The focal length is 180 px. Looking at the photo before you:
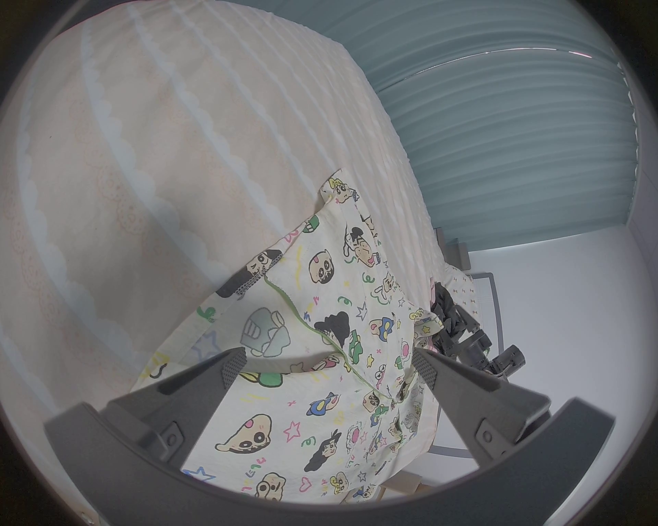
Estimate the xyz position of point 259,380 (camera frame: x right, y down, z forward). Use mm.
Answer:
(-47, 80, 102)

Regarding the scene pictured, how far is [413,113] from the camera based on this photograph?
84.8cm

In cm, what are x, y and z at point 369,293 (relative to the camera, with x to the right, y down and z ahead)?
(6.5, 4.9, 27.2)

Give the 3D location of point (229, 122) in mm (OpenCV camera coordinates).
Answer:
(-95, -134, 128)

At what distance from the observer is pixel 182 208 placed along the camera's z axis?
99 mm

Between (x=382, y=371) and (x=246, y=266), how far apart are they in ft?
0.93

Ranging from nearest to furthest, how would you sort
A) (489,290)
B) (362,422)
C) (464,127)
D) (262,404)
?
(262,404) → (362,422) → (464,127) → (489,290)

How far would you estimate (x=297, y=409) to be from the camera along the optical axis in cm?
13.7

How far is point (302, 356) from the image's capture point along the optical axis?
155 mm

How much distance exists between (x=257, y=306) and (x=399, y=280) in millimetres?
353

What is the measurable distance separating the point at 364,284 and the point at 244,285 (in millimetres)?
184

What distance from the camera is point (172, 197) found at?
93 mm

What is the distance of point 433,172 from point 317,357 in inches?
57.36

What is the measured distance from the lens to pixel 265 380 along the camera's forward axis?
105 mm

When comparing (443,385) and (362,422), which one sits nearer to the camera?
(443,385)

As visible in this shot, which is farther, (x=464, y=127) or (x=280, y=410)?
(x=464, y=127)

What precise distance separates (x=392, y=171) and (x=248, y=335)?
1.908 feet

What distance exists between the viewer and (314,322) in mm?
174

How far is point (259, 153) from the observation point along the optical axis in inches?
6.03

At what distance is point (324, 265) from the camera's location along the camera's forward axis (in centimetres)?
19.7

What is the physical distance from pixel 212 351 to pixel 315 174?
21.9 centimetres

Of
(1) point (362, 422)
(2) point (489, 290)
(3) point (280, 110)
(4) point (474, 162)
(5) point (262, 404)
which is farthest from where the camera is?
(2) point (489, 290)

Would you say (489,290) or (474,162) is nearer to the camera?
(474,162)
